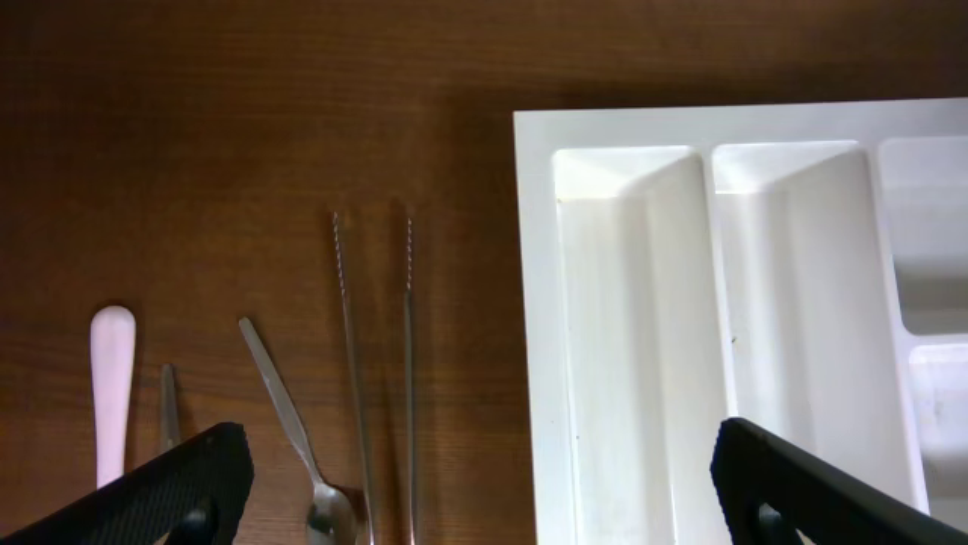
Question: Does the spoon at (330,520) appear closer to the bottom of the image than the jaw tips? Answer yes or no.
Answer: yes

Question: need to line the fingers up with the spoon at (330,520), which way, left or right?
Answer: left

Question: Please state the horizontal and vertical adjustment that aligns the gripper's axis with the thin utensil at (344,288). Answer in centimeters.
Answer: left 7.8 centimeters and down 5.5 centimeters

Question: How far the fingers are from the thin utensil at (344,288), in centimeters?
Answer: 19.5 centimeters

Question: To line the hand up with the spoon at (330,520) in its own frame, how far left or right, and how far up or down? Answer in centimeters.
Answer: left 8.1 centimeters and down 15.6 centimeters

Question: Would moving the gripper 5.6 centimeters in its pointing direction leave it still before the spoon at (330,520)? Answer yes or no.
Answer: yes

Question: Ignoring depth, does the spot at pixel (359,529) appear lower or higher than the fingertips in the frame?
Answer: lower

